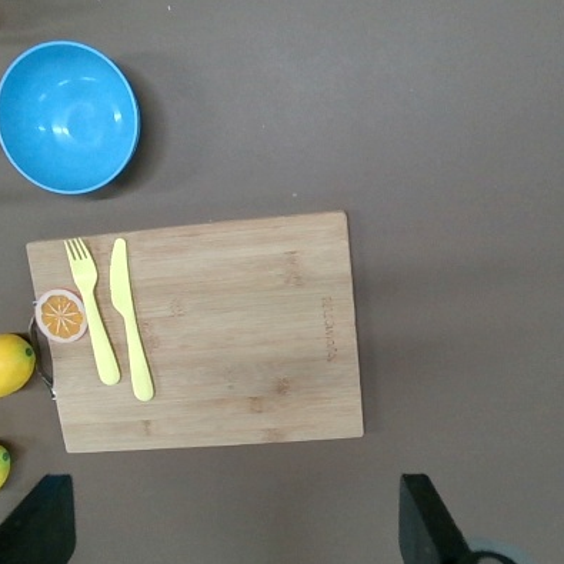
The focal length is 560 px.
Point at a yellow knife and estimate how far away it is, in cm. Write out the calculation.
Pixel: (120, 286)
Endpoints: (113, 245), (143, 400)
Apparent size = sqrt((143 - 113)**2 + (400 - 245)**2) = 158 px
Actual size ~ 16.8 cm
Distance from the camera = focal length * actual size / apparent size = 560 * 16.8 / 158 = 59.5 cm
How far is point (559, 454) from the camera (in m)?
0.58
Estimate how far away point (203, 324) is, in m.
0.57
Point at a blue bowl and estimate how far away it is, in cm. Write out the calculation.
Pixel: (66, 107)
Endpoints: (67, 42), (67, 193)
Apparent size = 193 - 42 = 151 px
Actual size ~ 13.6 cm
Distance from the camera = focal length * actual size / apparent size = 560 * 13.6 / 151 = 50.4 cm
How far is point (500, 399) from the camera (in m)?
0.57
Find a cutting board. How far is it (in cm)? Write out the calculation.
Pixel: (244, 303)
Endpoints: (50, 347), (355, 323)
Apparent size = sqrt((355 - 50)**2 + (347 - 323)**2) = 306 px
Actual size ~ 32.4 cm
Distance from the camera = focal length * actual size / apparent size = 560 * 32.4 / 306 = 59.3 cm
